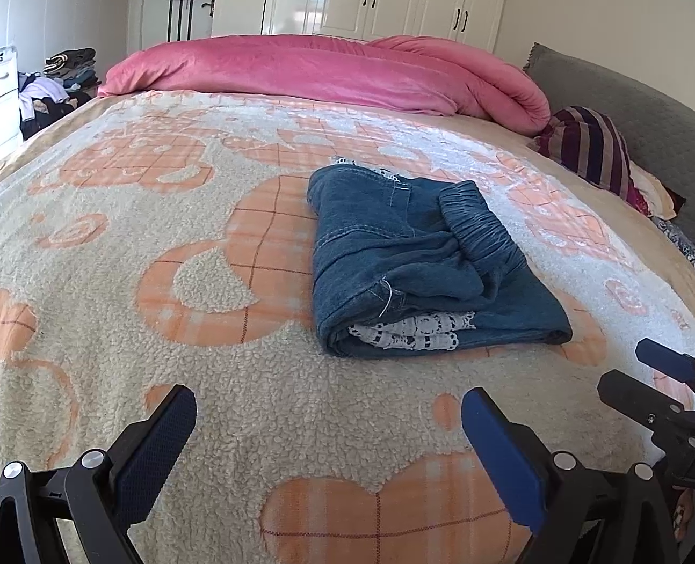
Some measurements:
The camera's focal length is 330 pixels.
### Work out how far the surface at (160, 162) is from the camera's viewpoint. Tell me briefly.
The surface at (160, 162) has a depth from the camera of 32.3 centimetres.

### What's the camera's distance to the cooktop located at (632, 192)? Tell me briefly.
I can't find the cooktop in this picture.

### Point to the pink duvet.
(332, 74)

